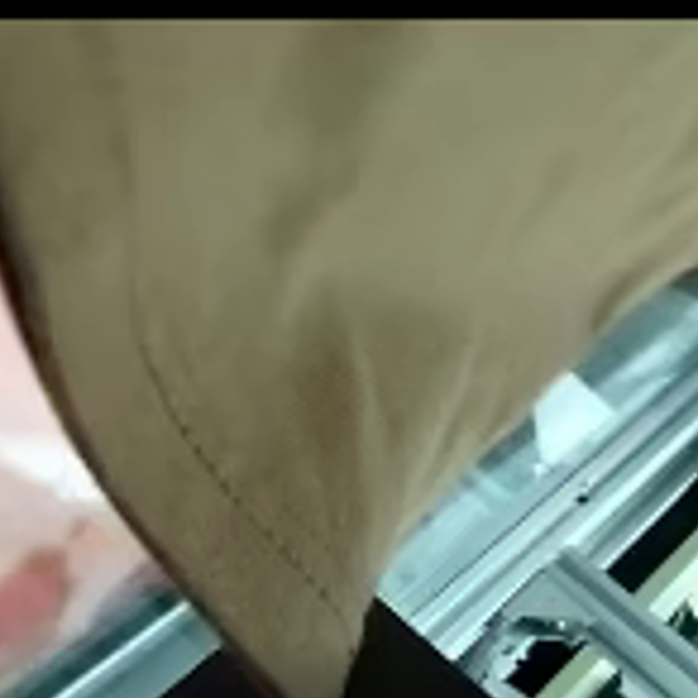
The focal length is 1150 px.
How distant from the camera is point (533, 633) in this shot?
461 millimetres

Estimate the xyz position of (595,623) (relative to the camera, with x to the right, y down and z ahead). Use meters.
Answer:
(0.099, 0.111, 0.458)

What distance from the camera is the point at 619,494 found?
1.691 ft

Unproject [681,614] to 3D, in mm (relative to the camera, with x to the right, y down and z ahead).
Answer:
(257, 205, 880)

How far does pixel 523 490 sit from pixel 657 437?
94 millimetres

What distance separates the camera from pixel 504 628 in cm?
46.4

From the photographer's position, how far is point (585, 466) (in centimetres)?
49.9

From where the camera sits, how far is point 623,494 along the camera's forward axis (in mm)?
521

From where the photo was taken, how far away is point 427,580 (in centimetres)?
44.9

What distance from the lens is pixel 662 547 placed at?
2.761ft

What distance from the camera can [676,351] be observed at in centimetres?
52.0

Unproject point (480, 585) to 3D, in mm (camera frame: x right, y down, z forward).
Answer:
(53, 96, 460)

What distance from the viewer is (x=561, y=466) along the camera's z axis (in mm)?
488
